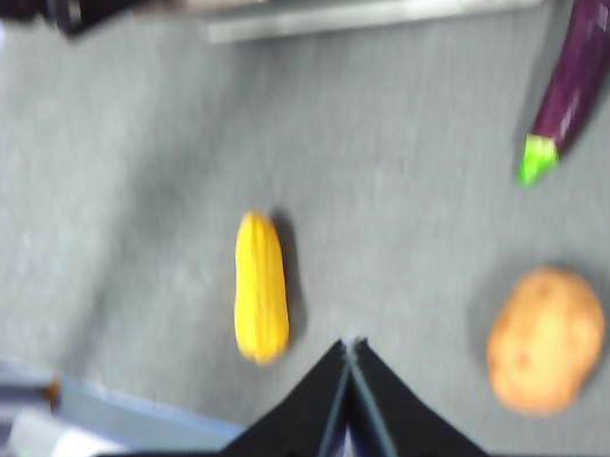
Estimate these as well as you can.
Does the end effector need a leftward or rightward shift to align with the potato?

Right.

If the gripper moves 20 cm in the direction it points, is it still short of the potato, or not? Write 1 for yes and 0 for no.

0

